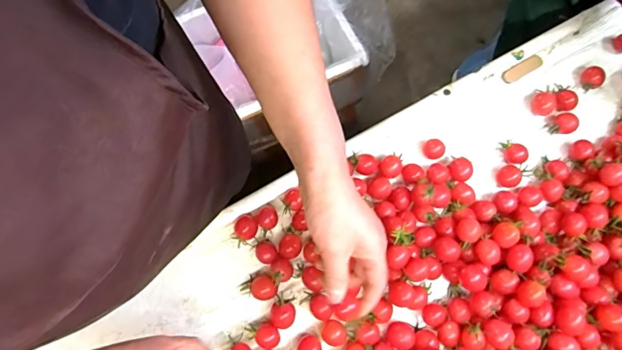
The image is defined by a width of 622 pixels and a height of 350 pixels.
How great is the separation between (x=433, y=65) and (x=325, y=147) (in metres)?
1.450

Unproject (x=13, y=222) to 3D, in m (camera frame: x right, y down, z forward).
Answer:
(-0.129, 0.021, 0.182)

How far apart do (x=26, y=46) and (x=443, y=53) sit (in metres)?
1.650

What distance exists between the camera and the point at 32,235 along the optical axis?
7.62 inches

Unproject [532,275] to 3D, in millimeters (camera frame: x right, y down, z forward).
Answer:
(246, 111, 467)

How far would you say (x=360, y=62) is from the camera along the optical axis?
1.032 metres

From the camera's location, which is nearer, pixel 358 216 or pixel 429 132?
pixel 358 216

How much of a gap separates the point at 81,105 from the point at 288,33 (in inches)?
7.75

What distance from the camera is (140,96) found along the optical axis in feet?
0.642

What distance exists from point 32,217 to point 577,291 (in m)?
0.519

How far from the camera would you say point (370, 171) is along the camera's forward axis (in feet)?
1.730

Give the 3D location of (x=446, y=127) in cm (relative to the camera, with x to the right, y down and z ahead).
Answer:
(18.2, -6.4, 56.5)

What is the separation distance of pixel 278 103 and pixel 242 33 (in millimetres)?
63

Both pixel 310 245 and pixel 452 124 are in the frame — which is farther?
pixel 452 124

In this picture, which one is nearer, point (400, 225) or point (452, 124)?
point (400, 225)

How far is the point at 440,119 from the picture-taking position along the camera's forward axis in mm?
562

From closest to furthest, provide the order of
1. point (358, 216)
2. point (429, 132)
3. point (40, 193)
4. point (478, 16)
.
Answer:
1. point (40, 193)
2. point (358, 216)
3. point (429, 132)
4. point (478, 16)

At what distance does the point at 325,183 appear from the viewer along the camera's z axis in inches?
14.39

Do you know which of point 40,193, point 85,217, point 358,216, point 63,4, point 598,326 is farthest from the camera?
point 598,326

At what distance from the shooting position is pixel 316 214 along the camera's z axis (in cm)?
37.2

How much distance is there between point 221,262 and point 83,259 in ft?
0.955

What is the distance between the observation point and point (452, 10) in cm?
151.2

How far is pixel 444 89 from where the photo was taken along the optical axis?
1.834ft
